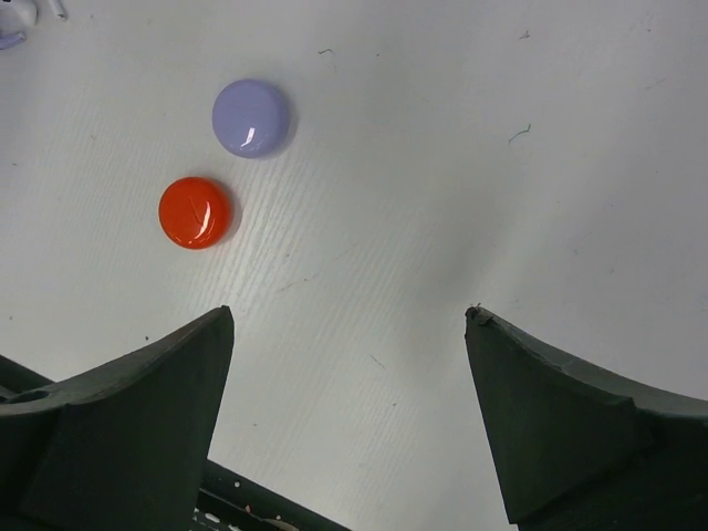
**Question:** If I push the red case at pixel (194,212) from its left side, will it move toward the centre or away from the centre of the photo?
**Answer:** toward the centre

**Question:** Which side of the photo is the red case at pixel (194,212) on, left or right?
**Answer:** left

